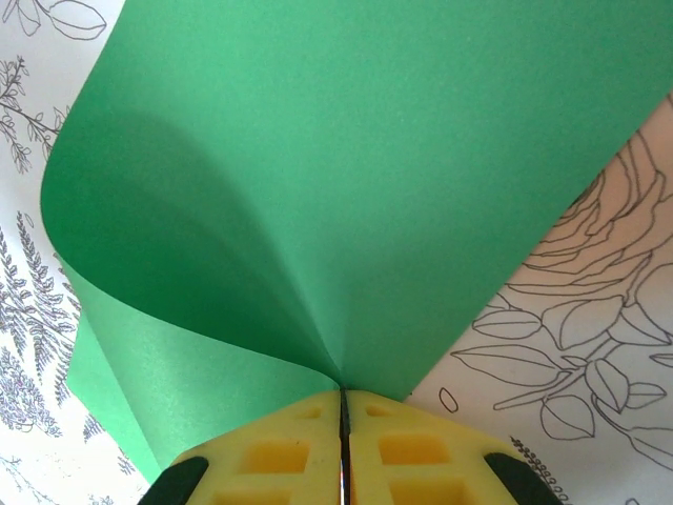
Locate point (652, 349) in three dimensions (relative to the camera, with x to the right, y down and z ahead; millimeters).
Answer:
(47, 15, 61)

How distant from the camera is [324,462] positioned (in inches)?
2.39

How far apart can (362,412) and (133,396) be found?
0.10 metres

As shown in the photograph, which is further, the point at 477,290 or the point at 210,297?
the point at 210,297

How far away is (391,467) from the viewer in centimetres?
5.9

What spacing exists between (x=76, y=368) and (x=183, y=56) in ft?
0.41

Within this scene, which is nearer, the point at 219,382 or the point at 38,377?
the point at 219,382

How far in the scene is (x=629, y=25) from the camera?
0.169 feet

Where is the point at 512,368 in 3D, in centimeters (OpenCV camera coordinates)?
(3.1, 2.1, 7.3)

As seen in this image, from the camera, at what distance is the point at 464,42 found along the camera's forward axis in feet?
0.20

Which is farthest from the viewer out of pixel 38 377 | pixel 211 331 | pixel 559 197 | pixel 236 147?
pixel 38 377

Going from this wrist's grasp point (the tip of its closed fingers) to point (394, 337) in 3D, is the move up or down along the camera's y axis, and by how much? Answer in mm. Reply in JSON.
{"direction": "up", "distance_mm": 19}

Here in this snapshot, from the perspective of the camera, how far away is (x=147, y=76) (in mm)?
90

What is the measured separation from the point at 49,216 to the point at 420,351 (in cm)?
11.8

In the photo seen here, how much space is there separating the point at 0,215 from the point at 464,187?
0.518 feet

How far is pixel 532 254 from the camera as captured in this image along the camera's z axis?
6.5 cm

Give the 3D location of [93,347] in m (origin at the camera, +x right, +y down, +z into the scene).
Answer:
(-0.084, 0.033, 0.139)

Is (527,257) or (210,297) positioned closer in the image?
(527,257)

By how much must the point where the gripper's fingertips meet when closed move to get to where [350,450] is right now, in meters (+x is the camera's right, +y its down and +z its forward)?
(0.001, -0.004, -0.029)

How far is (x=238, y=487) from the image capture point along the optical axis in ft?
0.18

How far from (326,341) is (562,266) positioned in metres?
0.05

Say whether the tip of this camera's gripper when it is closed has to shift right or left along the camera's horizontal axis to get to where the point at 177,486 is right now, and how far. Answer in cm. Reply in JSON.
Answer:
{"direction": "left", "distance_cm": 2.3}

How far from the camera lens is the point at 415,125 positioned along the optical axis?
0.07 metres

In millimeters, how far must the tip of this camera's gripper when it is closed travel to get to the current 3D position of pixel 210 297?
42

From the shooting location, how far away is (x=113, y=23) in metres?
0.09

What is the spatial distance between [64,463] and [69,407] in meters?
0.04

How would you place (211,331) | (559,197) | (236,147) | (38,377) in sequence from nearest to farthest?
(559,197), (236,147), (211,331), (38,377)
